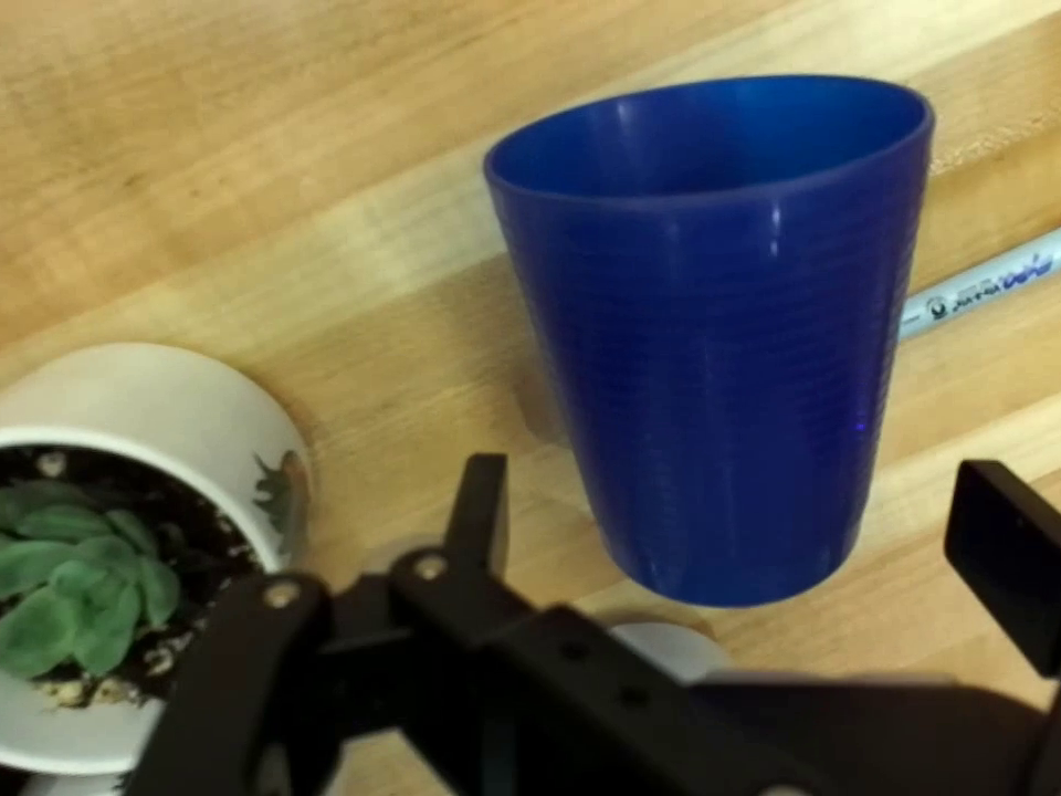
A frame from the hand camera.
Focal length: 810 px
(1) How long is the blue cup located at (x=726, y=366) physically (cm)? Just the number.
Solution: 10.9
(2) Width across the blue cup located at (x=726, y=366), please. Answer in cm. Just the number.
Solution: 6.7
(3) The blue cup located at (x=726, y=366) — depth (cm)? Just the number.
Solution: 13.6
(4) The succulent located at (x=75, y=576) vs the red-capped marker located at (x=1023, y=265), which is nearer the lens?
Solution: succulent
